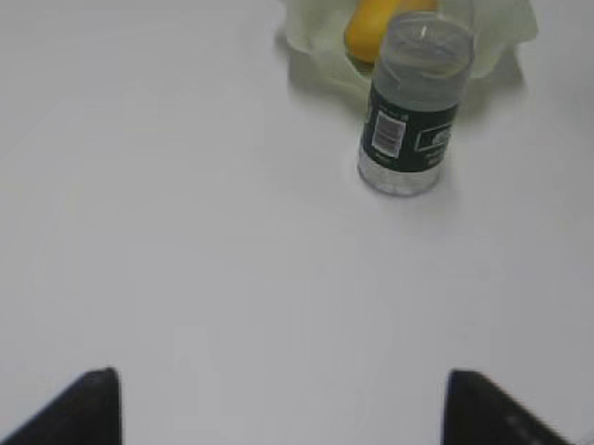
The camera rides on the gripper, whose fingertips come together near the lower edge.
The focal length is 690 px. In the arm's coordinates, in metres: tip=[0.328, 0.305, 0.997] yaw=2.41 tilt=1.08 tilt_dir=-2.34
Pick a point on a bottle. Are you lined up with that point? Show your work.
Bottle: at (419, 76)
Going straight down, the gripper lands: below the image
Error right in the image ≈ 0.096 m
Error up in the image ≈ 0.291 m
Image right, in the arm's axes = (cos(yaw), sin(yaw)) = (cos(2.41), sin(2.41)) = (-0.744, 0.668)
Image up, in the arm's axes = (-sin(yaw), cos(yaw)) = (-0.668, -0.744)
Move = error right × image right + error up × image up = 0.096 × (-0.744, 0.668) + 0.291 × (-0.668, -0.744) = (-0.266, -0.152) m
Target = tip + move = (0.328, 0.305) + (-0.266, -0.152) = (0.062, 0.153) m
Distance to move = √((-0.266)² + (-0.152)²) = 0.306 m
Lined up (within 0.02 m)? 0.306 ≥ 0.02, so no
